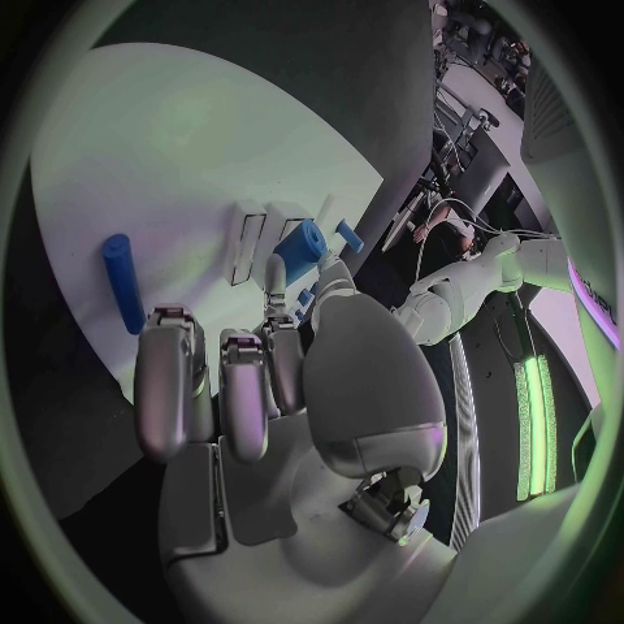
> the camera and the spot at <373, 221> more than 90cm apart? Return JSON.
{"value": false}
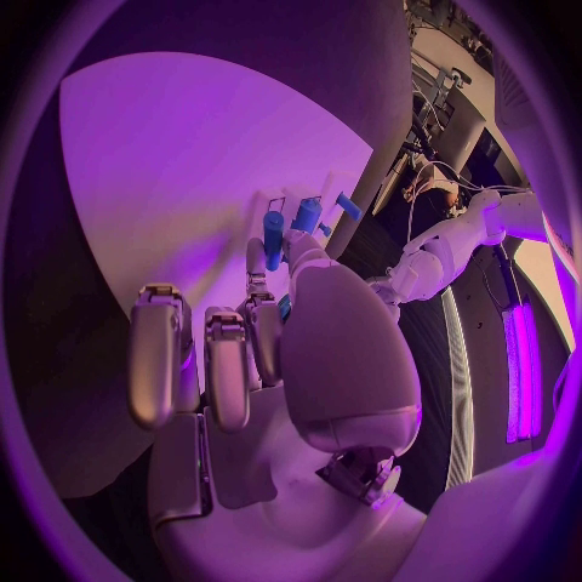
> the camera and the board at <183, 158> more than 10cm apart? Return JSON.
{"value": false}
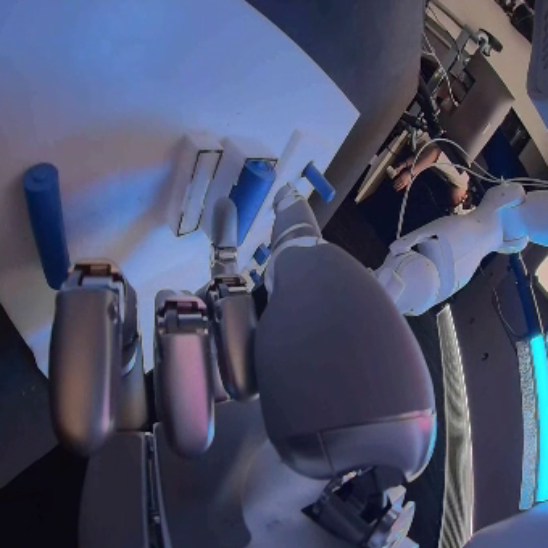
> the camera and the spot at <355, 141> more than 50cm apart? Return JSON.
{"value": false}
